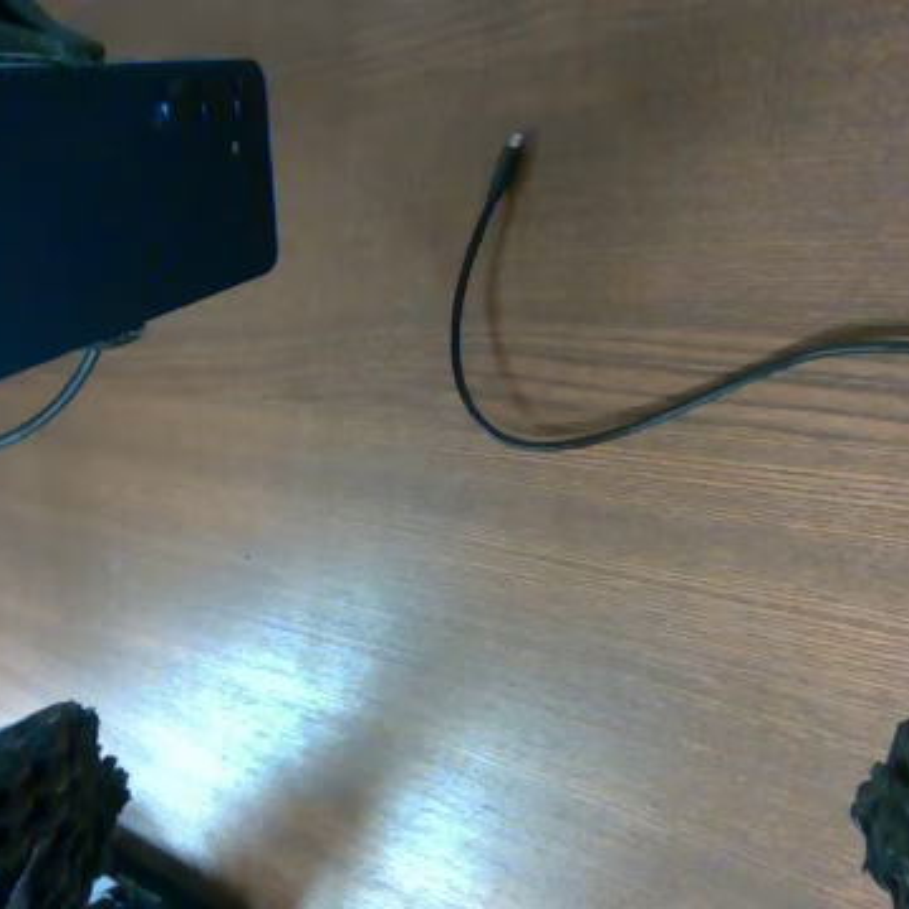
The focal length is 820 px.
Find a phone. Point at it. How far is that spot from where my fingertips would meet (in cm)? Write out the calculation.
Where the fingertips would meet: pixel (495, 753), depth ≈ 9.5 cm
Phone: pixel (31, 200), depth ≈ 21.2 cm
Ahead = object depth - fingertip depth = 21.2 - 9.5 = 11.7 cm
Right of the fingertips ≈ -12.1 cm
Down from the fingertips ≈ -10.0 cm
Total distance = √(ahead² + right² + down²) = √(11.7² + (-12.1)² + (-10.0)²) = 19.6 cm
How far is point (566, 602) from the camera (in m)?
0.372
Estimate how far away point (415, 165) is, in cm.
42.6
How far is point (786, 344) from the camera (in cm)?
31.9
